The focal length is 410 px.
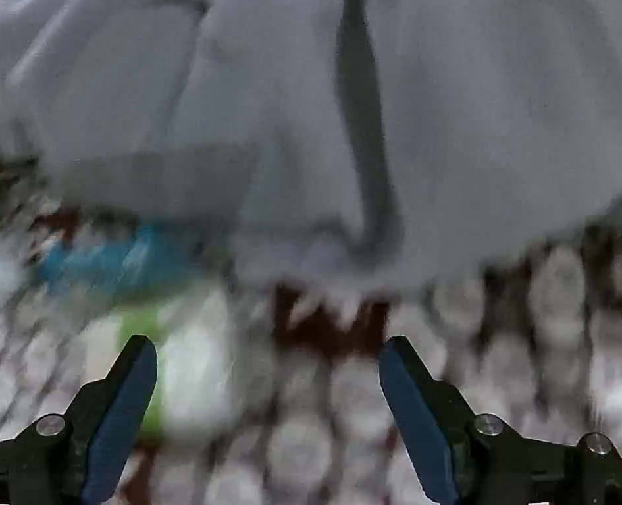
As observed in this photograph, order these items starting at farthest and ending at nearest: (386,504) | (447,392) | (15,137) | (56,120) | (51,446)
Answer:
(15,137) > (56,120) > (386,504) > (447,392) > (51,446)

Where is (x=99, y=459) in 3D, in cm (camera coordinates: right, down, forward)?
(-4.2, 4.3, 6.7)

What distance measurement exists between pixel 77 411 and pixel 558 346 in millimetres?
156

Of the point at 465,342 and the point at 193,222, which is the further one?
the point at 193,222

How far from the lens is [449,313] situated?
0.511 feet

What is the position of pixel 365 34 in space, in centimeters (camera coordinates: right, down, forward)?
(1.8, -6.7, 11.2)

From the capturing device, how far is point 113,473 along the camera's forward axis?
72mm

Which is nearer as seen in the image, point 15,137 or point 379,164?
point 379,164

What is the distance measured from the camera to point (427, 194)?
125mm

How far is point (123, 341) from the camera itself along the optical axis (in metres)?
0.16

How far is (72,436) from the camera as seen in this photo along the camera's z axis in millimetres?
67

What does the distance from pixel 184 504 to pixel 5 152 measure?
0.869ft

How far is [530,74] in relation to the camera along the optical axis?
0.09m

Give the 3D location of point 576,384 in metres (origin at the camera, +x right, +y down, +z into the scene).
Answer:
(0.102, 0.050, 0.124)

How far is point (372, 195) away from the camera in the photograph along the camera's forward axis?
146 millimetres

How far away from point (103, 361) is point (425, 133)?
15.3 centimetres

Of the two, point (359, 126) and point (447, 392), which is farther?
point (359, 126)

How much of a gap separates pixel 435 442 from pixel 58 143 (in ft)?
0.61

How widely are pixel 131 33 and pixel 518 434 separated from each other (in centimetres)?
17.4

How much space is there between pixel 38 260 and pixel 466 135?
247mm

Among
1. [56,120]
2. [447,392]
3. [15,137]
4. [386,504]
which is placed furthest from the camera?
[15,137]

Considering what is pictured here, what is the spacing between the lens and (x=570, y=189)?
0.11 metres

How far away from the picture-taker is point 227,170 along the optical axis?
0.486 ft
